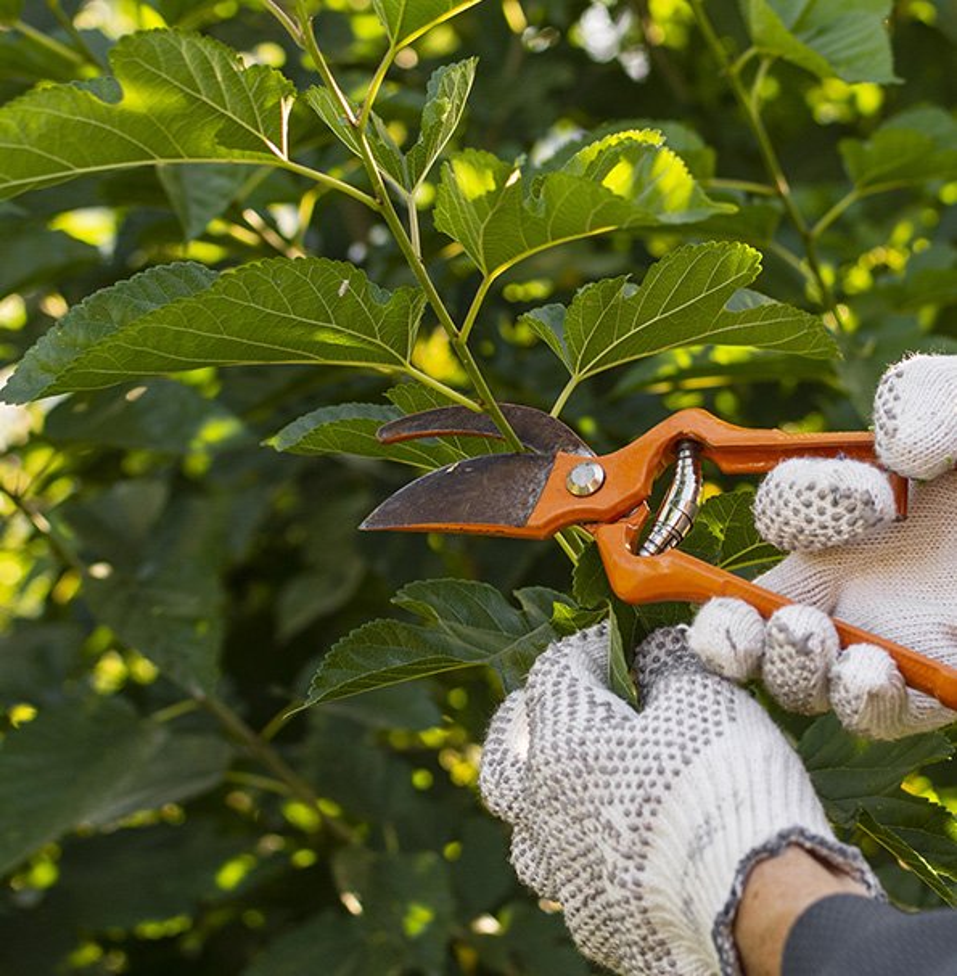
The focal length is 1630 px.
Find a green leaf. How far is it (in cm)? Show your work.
Pixel: (674, 314)
Opposite edges: (520, 320), (816, 317)
Apparent size = sqrt((816 - 520)**2 + (320 - 317)**2) = 296 px
Physical size ~ 9.2 cm
Distance = focal length * physical size / apparent size = 1630 * 9.2 / 296 = 50.7 cm
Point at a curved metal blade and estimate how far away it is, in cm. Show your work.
Pixel: (483, 426)
Opposite edges: (383, 425), (594, 452)
Apparent size = sqrt((594 - 383)**2 + (452 - 425)**2) = 213 px
Physical size ~ 6.8 cm
Distance = focal length * physical size / apparent size = 1630 * 6.8 / 213 = 52.0 cm
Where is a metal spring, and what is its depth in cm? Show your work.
Pixel: (677, 502)
Opposite edges: (657, 555), (697, 442)
Apparent size = sqrt((697 - 657)**2 + (555 - 442)**2) = 120 px
Physical size ~ 3.6 cm
Distance = focal length * physical size / apparent size = 1630 * 3.6 / 120 = 48.9 cm
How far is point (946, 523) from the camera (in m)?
0.489
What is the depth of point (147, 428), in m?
0.769
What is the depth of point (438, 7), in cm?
49.3
